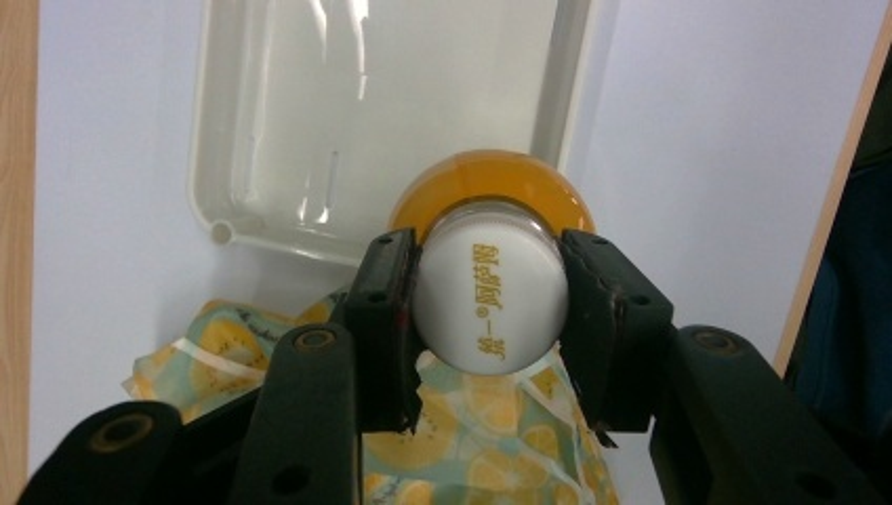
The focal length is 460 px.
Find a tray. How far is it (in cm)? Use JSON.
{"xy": [257, 226], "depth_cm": 28.2}
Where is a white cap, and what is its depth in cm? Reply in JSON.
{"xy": [489, 301], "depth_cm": 9.1}
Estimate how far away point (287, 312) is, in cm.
30.7
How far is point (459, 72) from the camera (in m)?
0.269
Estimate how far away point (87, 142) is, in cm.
30.0
